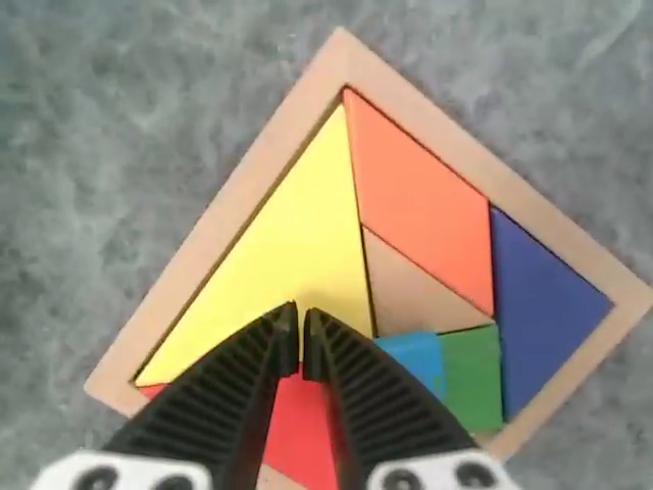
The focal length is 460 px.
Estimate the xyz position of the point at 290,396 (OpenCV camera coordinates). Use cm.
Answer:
(-1.0, 4.8, 14.3)

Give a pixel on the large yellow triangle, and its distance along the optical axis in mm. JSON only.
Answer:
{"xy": [296, 235], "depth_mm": 135}

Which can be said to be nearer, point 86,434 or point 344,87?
point 344,87

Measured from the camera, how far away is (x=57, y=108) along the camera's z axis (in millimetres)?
134

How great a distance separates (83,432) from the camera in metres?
0.155

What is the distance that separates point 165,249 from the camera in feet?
0.470

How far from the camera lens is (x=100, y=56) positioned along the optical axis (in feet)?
0.432

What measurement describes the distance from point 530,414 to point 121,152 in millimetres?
158

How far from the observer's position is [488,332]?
5.86 inches

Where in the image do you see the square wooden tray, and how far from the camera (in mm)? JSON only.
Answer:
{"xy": [231, 219], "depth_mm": 134}

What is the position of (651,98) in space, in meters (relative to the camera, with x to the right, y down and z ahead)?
(0.103, -0.044, 0.145)

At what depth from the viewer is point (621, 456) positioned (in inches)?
6.91

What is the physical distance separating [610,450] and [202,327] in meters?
0.158

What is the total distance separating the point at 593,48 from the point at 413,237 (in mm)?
79

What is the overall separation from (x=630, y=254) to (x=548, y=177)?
0.041 m

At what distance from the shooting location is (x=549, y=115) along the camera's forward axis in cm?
14.4

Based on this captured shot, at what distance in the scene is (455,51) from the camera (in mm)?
138
